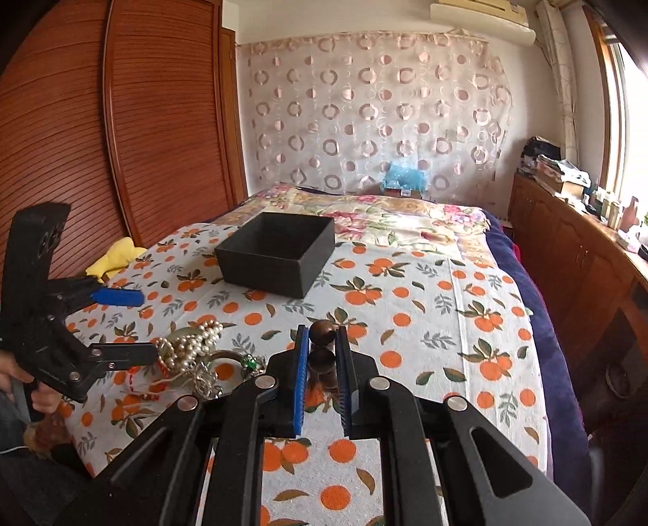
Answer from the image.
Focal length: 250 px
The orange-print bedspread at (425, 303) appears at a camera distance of 1 foot.
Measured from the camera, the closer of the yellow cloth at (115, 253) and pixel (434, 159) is the yellow cloth at (115, 253).
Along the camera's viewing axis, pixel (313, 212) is 4 feet out.
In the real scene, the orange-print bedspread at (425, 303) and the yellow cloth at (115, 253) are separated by 3 feet, point to point.
